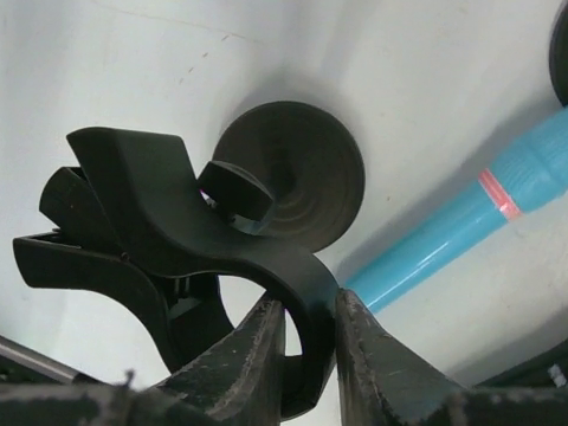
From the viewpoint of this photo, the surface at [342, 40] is 35 cm away.
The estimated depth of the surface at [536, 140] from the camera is 29 cm.
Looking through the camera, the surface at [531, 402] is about 3 cm away.
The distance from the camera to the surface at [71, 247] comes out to 14 cm.
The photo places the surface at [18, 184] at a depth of 44 cm.
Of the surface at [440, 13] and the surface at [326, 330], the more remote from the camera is the surface at [440, 13].
